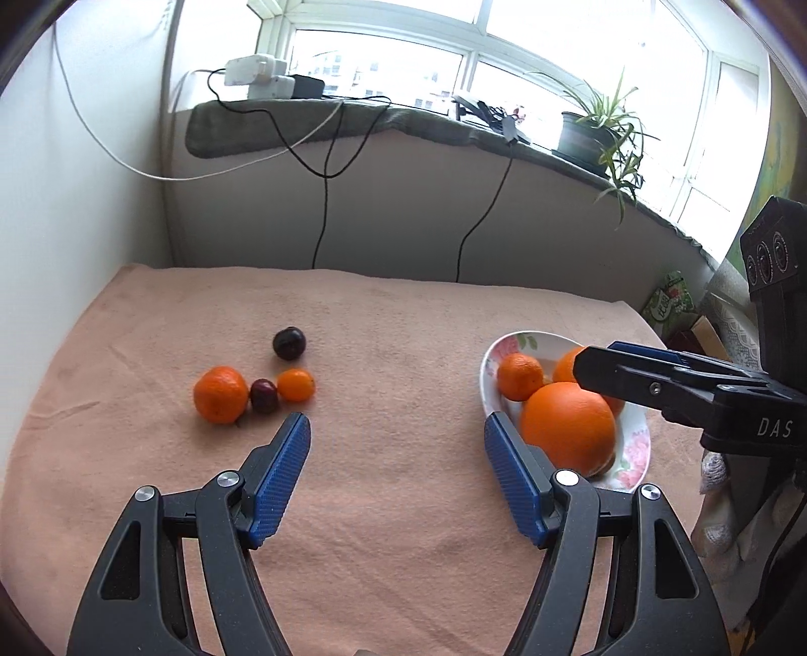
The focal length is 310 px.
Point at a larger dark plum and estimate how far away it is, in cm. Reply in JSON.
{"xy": [288, 343], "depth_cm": 23.5}
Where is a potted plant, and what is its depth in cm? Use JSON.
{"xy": [599, 126], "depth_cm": 35.9}
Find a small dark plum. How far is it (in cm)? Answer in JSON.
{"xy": [264, 396], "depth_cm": 19.9}
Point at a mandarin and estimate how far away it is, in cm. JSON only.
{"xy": [220, 394], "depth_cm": 17.5}
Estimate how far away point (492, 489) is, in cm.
18.9
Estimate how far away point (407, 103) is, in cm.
97.6
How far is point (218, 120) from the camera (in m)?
0.302
